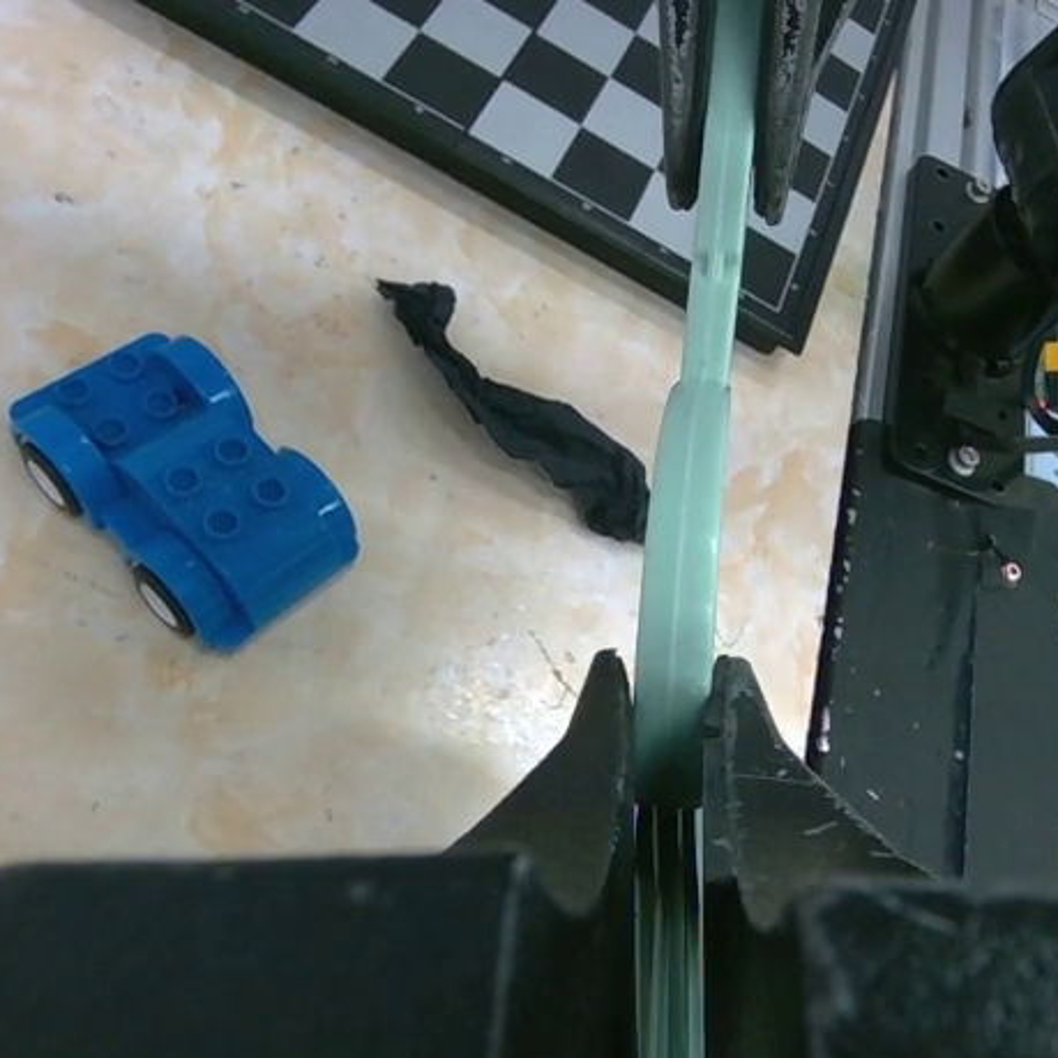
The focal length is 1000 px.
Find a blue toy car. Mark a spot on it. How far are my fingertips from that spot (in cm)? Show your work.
Where the fingertips would meet: pixel (680, 683), depth: about 14.9 cm
Blue toy car: pixel (227, 517), depth: about 27.4 cm
Ahead = object depth - fingertip depth = 27.4 - 14.9 = 12.5 cm
Right of the fingertips: about -12.5 cm
Down from the fingertips: about -2.9 cm
Total distance = sqrt(ahead^2 + right^2 + down^2) = sqrt(12.5^2 + (-12.5)^2 + (-2.9)^2) = 17.9 cm
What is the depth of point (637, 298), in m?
0.416
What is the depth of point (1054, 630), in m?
0.428
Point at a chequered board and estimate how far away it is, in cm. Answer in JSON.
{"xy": [503, 86], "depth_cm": 40.4}
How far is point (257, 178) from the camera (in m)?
0.366
